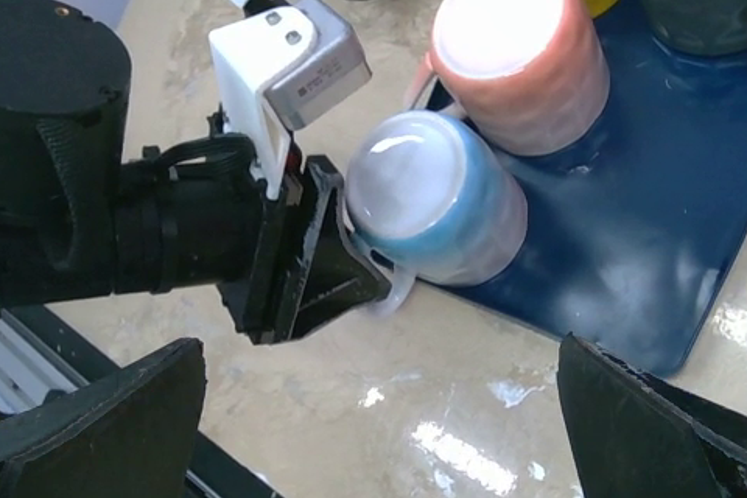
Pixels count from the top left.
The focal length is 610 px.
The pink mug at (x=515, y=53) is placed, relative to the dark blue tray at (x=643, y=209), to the left in this shot.
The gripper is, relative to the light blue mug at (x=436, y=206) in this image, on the left.
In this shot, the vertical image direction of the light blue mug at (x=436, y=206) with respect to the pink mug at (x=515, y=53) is down.
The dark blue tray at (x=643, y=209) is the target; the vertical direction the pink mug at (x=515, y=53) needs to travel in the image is down.
